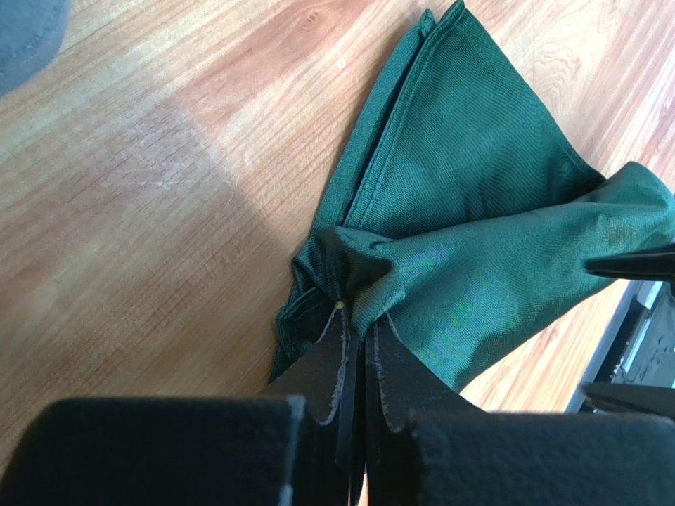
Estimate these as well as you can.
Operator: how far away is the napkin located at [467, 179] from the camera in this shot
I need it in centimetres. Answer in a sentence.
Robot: The camera sees the napkin located at [467, 179] at a depth of 19 cm.
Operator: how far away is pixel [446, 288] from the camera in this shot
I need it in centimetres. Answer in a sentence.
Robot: The camera sees pixel [446, 288] at a depth of 16 cm.
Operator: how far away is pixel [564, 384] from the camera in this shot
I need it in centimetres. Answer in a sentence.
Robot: The camera sees pixel [564, 384] at a depth of 27 cm.
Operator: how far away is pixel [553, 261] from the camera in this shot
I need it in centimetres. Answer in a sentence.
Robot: The camera sees pixel [553, 261] at a depth of 18 cm.
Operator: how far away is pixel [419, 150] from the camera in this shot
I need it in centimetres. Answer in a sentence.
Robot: The camera sees pixel [419, 150] at a depth of 17 cm.
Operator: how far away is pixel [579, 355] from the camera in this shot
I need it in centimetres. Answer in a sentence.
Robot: The camera sees pixel [579, 355] at a depth of 28 cm.
